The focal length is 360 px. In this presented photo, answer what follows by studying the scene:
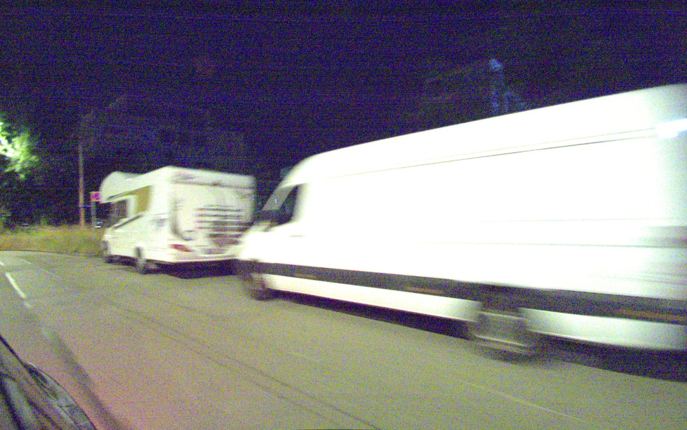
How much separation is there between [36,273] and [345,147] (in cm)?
979

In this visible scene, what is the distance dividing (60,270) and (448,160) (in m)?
11.4

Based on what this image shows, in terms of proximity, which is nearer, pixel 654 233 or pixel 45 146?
pixel 654 233

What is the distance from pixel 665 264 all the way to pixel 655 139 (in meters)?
1.01

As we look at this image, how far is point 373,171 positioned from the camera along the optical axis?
4.96 meters

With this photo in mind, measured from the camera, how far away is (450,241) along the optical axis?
4.05 metres

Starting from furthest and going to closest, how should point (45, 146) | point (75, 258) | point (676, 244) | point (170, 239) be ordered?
1. point (45, 146)
2. point (75, 258)
3. point (170, 239)
4. point (676, 244)

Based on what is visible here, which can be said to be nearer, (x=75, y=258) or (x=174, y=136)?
(x=75, y=258)

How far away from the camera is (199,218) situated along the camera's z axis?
28.4 ft

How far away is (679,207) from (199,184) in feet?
28.8

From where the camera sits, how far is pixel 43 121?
83.7 feet

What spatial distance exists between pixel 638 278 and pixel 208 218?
8.48m

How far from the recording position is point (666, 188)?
115 inches

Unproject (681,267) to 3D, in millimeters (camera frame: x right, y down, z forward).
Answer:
(2696, 412, 2800)

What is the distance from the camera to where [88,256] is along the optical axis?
14.5 metres

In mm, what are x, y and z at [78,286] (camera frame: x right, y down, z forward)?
(-5697, 1553, 7829)

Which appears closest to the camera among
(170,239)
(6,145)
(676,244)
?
(676,244)

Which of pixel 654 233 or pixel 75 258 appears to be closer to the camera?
pixel 654 233

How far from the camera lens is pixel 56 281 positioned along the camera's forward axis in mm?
8437

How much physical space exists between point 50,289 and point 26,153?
914 inches

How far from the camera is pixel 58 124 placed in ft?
88.3

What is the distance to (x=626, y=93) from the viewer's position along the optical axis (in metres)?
3.25

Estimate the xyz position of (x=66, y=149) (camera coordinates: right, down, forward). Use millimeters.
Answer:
(-21302, -4870, 28009)
